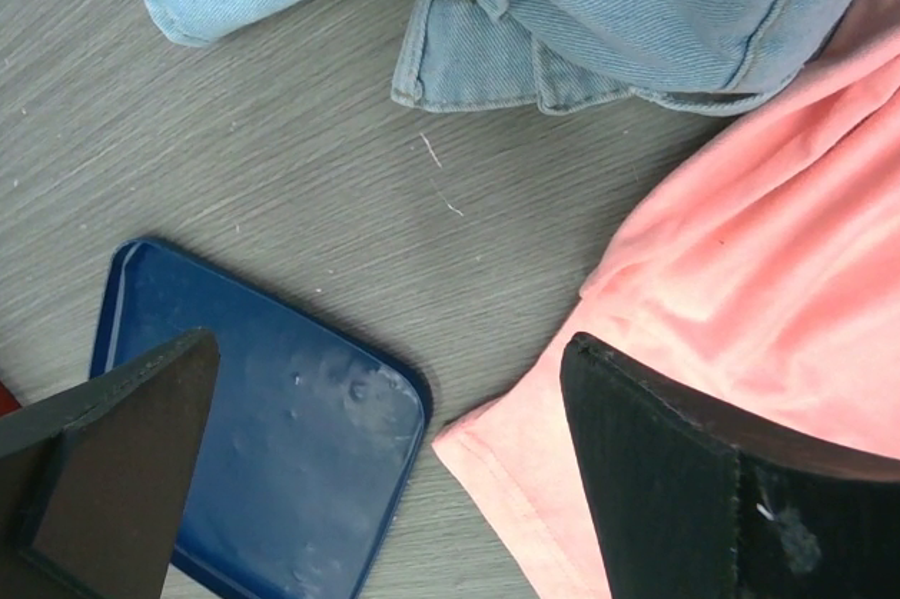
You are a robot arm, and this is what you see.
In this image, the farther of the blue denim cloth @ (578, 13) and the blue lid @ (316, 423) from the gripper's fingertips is the blue lid.
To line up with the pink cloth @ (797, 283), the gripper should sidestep right.
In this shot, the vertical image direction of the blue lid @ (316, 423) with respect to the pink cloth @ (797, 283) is down.
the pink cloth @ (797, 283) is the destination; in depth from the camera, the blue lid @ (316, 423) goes closer
